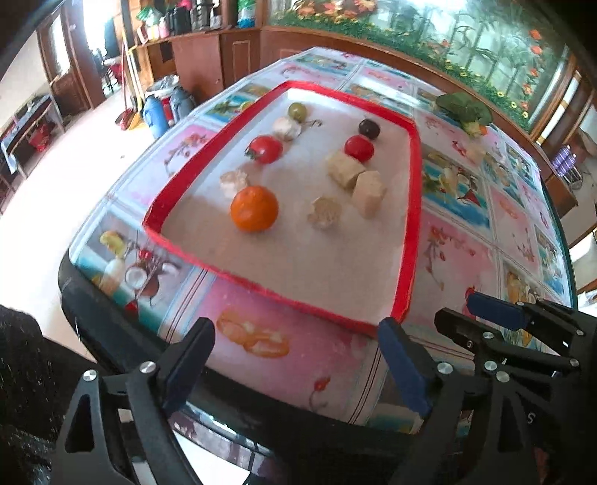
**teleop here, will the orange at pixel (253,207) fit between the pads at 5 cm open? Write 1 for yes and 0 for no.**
1

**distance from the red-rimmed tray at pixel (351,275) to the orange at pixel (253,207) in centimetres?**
8.9

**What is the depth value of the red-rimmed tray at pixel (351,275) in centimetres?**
17.3

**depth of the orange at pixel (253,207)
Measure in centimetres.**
15.7

